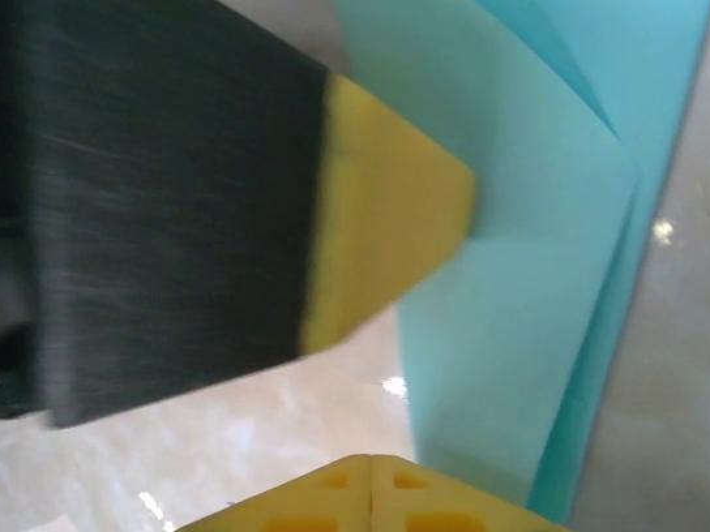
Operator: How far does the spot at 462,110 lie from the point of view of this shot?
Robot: 96 millimetres.
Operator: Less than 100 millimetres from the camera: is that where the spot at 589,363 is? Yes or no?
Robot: yes
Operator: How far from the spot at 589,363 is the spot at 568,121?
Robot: Roughly 40 millimetres.
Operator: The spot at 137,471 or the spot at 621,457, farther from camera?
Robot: The spot at 137,471 is farther.
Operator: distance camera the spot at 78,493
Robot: 203 millimetres, roughly.
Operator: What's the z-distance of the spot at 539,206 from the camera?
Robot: 88 millimetres or so.
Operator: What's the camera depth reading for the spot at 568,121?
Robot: Looks like 84 millimetres.
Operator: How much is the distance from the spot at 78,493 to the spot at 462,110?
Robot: Somewhere around 207 millimetres.
